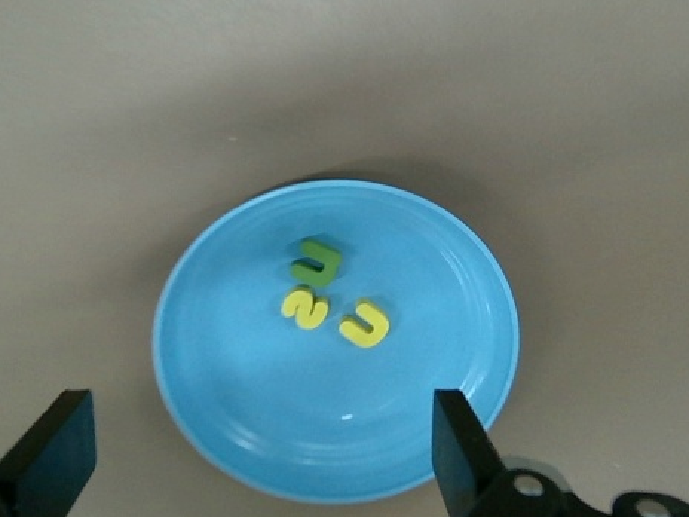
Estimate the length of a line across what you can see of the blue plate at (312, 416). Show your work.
Physical span ≈ 19.3 cm
Edge pixels: (204, 453), (464, 225)
Apparent span = √((464 − 204)² + (453 − 225)²) = 346 px
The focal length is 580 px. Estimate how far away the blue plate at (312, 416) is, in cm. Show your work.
Depth = focal length × physical span / apparent span = 580 × 19.3 / 346 = 32.4 cm
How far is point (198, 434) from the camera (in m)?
0.321
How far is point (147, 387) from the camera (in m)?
0.340
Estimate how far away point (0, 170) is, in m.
0.304
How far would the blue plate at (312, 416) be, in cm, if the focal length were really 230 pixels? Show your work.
Depth = focal length × physical span / apparent span = 230 × 19.3 / 346 = 12.8 cm
